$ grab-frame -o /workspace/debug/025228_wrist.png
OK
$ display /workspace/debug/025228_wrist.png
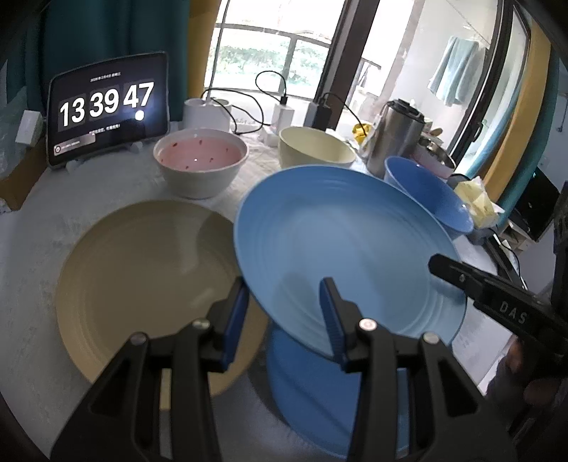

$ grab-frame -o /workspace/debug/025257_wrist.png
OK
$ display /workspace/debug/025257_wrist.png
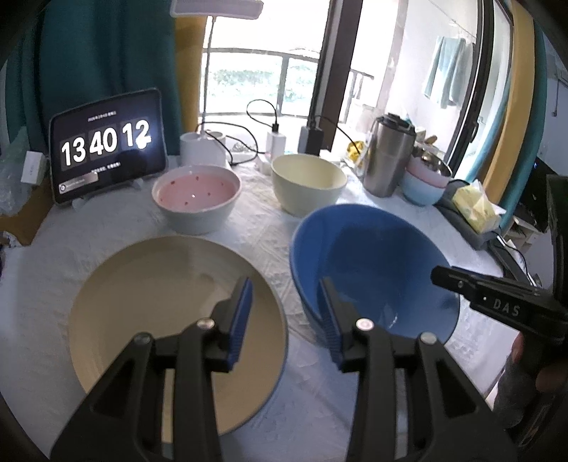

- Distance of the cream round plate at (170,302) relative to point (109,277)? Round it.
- Roughly 0.08 meters
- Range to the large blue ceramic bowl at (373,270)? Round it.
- Roughly 0.24 meters
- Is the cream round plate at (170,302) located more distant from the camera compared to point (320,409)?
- Yes
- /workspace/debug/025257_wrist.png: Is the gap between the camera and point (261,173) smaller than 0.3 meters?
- No
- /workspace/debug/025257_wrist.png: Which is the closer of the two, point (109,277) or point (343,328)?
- Point (343,328)
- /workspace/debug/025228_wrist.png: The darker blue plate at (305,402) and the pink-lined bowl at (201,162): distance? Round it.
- Roughly 0.31 meters
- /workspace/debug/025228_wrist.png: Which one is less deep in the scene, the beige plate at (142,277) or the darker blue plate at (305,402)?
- The darker blue plate
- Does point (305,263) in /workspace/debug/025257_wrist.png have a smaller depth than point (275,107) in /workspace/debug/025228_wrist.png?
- Yes
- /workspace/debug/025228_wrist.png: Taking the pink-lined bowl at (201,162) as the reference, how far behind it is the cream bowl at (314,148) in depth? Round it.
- Roughly 0.06 meters
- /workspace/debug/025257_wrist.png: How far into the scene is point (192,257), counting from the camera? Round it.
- Roughly 0.22 meters
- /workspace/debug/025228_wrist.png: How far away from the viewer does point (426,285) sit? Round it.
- Roughly 0.15 meters
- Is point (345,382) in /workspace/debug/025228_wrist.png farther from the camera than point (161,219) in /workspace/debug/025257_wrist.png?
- No
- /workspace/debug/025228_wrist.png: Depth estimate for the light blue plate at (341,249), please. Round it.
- Roughly 0.18 meters
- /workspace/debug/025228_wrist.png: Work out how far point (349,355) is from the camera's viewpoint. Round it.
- Roughly 0.07 meters
